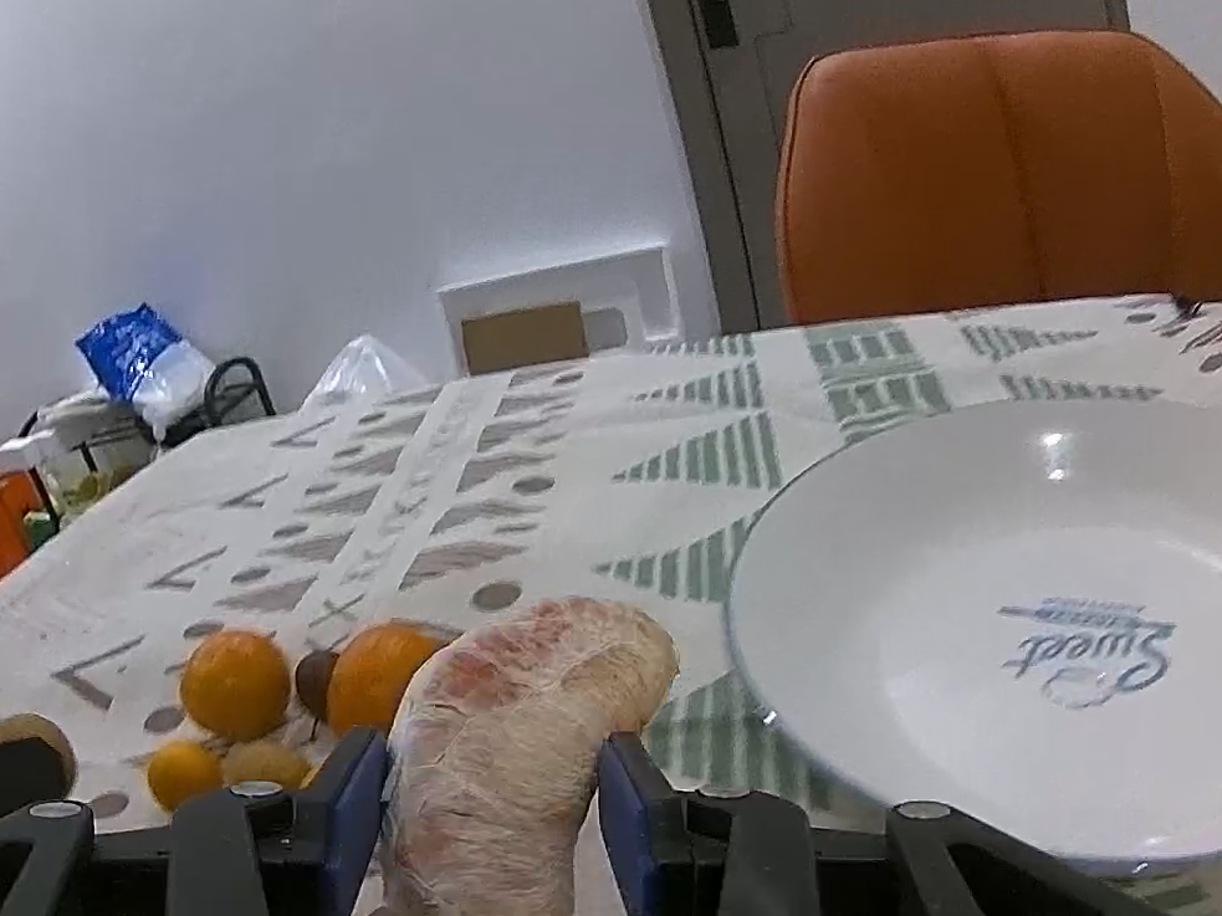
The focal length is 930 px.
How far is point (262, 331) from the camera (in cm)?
200.1
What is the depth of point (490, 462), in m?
0.461
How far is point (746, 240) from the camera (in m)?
1.649
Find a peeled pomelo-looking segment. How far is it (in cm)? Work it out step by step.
Location: (502, 723)
Edges: (394, 728), (587, 806)
Size in pixels = sqrt((587 - 394)**2 + (806 - 728)**2) = 208 px
True size ~ 3.0 cm
Distance = focal length * true size / size in pixels = 930 * 3.0 / 208 = 13.4 cm
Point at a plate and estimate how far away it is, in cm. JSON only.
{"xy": [1138, 634], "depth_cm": 22.4}
